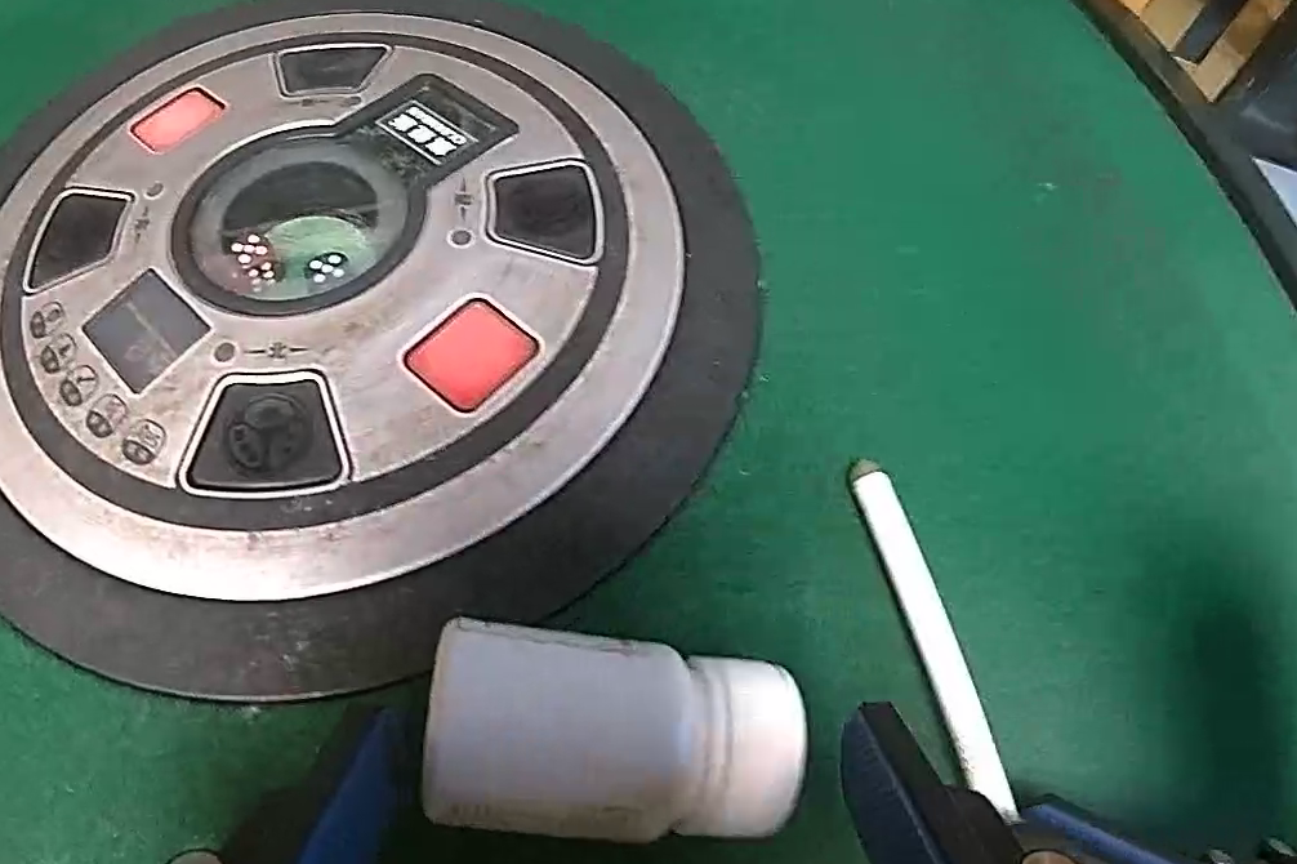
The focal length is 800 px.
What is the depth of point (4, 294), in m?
0.149
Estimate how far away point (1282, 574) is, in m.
0.191
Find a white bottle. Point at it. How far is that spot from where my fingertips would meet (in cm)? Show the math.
Where the fingertips would meet: pixel (621, 708), depth ≈ 13.1 cm
White bottle: pixel (582, 736), depth ≈ 11.1 cm
Forward = object depth − fingertip depth = 11.1 − 13.1 = -2.0 cm
Right of the fingertips ≈ -0.6 cm
Down from the fingertips ≈ -0.1 cm
Straight-line distance = √(forward² + right² + down²) = √((-2.0)² + (-0.6)² + (-0.1)²) = 2.1 cm
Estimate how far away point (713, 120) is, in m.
0.213
